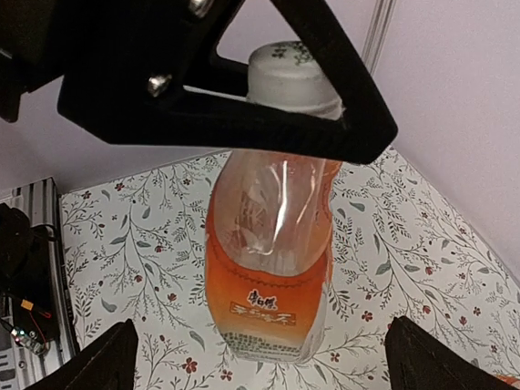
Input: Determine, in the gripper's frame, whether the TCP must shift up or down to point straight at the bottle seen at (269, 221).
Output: Up
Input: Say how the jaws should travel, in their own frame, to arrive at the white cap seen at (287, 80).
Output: 0.006 m to the right, then 0.078 m up, then 0.019 m forward
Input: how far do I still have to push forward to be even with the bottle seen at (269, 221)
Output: 0.018 m
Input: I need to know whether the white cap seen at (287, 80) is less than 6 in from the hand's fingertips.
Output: Yes
